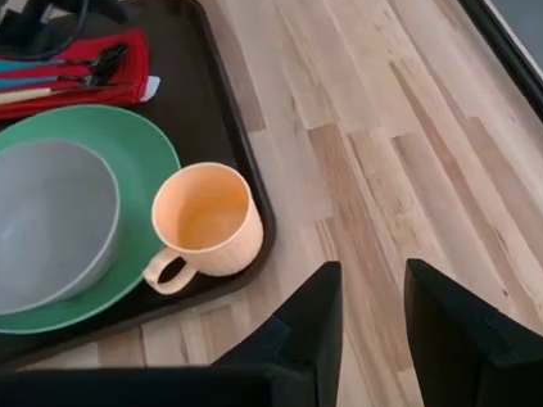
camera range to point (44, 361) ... 42.5 centimetres
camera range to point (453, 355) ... 6.6 centimetres
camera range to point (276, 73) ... 54.9 centimetres
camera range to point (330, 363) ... 7.3 centimetres
